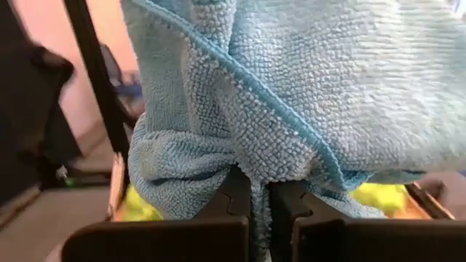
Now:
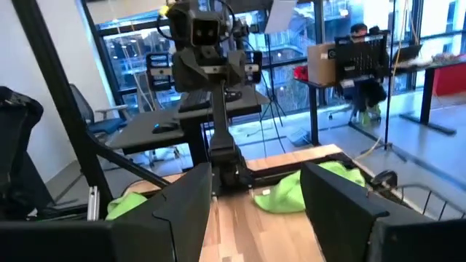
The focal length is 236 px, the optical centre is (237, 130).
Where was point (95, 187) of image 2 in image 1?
[119, 153]
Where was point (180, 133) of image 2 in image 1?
hidden
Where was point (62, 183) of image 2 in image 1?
[90, 138]
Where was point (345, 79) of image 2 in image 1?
hidden
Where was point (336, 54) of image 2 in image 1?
hidden
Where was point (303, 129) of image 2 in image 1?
hidden
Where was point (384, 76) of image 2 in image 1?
hidden
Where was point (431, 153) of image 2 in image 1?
out of view
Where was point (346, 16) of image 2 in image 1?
out of view
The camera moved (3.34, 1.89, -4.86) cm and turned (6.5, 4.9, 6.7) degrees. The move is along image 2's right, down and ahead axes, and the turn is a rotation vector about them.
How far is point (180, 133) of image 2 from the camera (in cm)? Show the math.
Same point in image 1: hidden, so can't triangulate
Depth by eye ≈ 110.0 cm
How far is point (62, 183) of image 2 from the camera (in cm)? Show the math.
Same point in image 1: (90, 138)
Lens distortion: small
Without the rotation = (90, 138) rotated by (-6.5, -4.9, -6.7) degrees = (62, 186)
Disparity in y = 186 - 183 = 3 px, too small to triangulate
Depth by eye ≈ 271.8 cm
